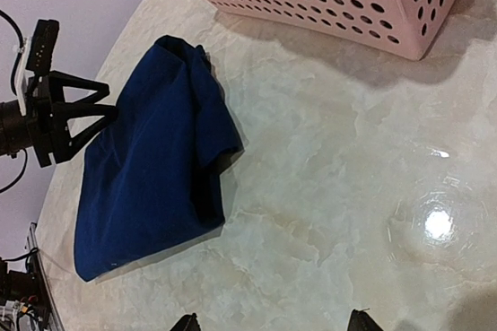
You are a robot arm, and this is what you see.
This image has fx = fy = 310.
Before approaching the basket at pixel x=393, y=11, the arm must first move 7 cm to the right and 11 cm up.
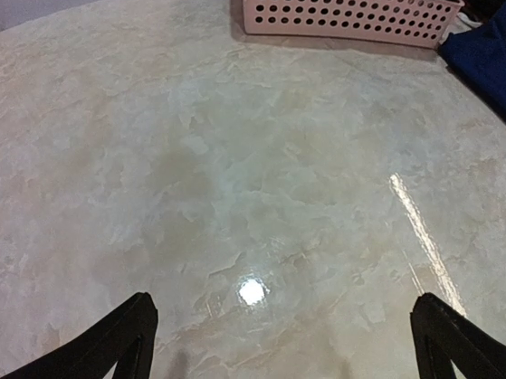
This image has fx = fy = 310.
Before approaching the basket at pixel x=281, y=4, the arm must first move 0 cm to the left and 11 cm up.
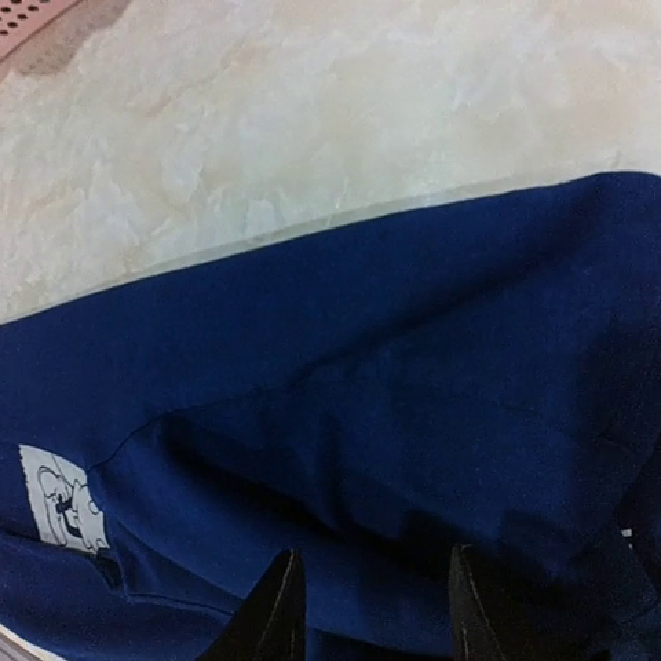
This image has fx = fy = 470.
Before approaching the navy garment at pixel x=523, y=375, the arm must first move 4 cm to the right and 2 cm up.
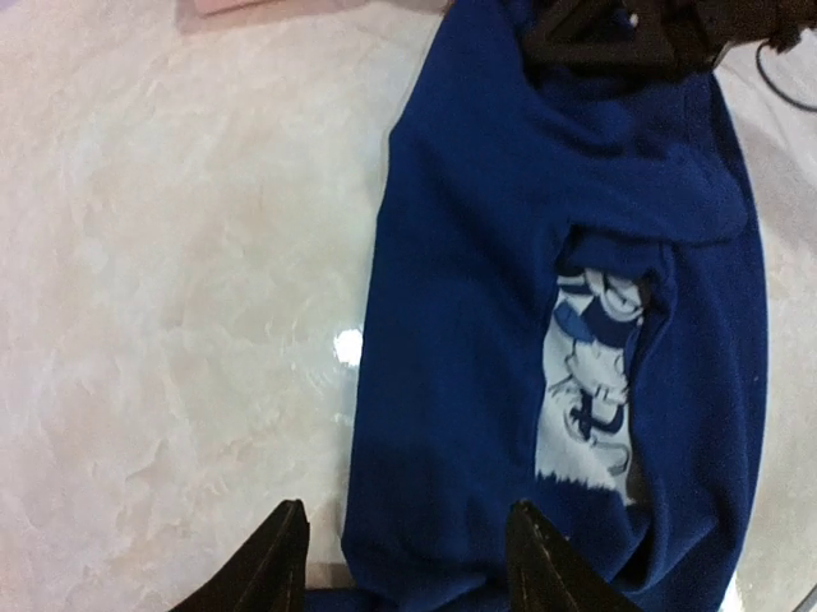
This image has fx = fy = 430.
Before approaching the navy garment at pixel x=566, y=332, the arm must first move 7 cm to the right and 0 cm up.
